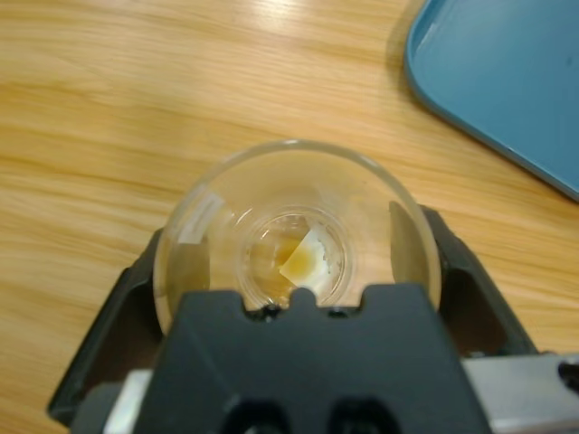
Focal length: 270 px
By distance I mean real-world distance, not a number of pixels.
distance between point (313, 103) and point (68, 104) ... 14 cm
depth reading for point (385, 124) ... 15 cm
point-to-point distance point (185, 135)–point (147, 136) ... 2 cm
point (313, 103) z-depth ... 15 cm
